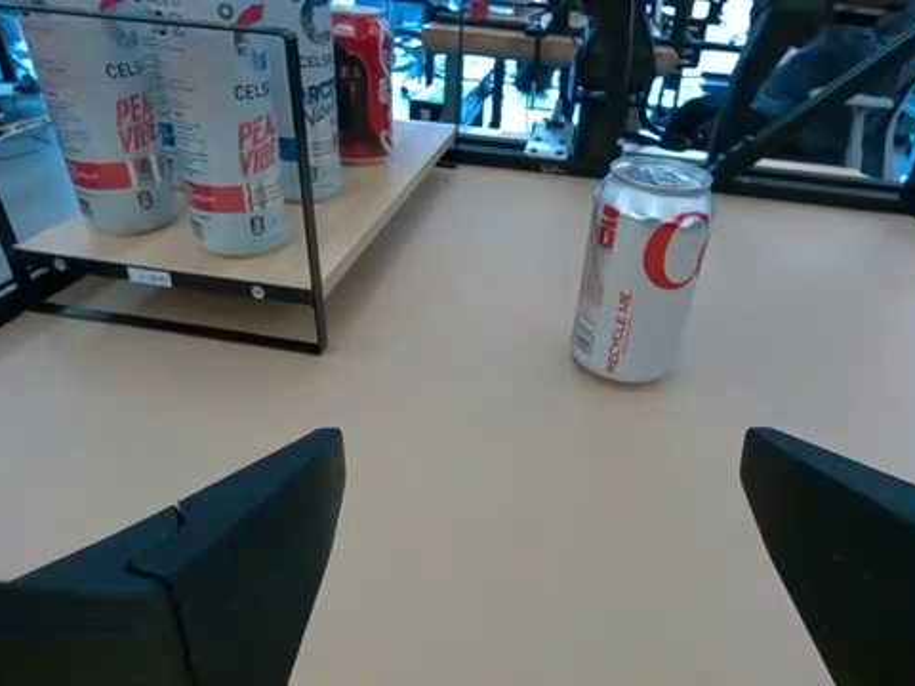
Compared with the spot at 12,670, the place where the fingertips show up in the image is higher.
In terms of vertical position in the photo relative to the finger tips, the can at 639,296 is further up.
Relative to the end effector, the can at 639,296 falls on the right.
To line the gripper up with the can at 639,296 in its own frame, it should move 0.076 m right and 0.036 m down.
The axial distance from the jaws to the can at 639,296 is 0.245 m.
